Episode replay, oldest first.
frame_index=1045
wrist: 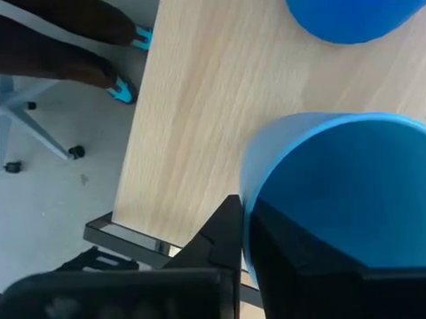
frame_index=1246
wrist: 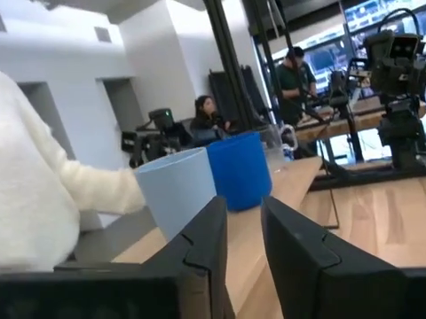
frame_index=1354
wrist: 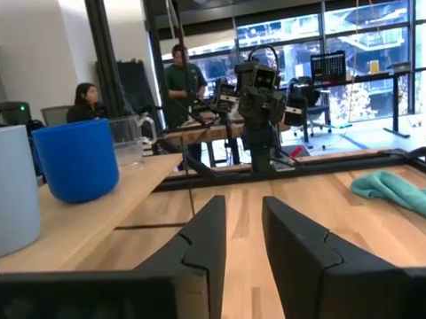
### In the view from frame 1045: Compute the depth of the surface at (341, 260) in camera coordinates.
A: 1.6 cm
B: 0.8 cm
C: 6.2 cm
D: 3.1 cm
C

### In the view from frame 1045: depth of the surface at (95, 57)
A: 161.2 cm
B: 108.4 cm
B

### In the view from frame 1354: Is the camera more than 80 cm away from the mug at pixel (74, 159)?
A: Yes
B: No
B

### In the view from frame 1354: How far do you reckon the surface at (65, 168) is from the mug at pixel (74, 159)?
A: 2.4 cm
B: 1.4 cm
B

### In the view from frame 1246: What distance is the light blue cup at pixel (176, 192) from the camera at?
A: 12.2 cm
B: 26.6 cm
B

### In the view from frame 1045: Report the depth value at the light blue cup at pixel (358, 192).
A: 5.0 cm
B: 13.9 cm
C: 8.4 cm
B

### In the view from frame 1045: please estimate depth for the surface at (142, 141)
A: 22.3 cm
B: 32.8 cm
A

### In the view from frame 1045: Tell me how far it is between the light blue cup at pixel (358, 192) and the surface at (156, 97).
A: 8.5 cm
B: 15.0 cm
B

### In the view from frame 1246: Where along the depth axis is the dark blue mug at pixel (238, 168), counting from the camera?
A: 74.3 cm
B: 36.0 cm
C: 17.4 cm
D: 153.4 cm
B

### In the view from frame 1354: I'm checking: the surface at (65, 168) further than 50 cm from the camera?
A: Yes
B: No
B

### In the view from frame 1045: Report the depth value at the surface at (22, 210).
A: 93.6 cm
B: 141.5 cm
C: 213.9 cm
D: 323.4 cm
B

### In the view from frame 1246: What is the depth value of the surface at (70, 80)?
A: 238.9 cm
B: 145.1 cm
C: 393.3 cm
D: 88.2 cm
C

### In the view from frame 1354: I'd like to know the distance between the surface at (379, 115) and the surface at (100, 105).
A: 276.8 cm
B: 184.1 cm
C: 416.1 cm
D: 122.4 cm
C

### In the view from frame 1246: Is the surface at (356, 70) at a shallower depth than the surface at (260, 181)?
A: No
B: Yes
A

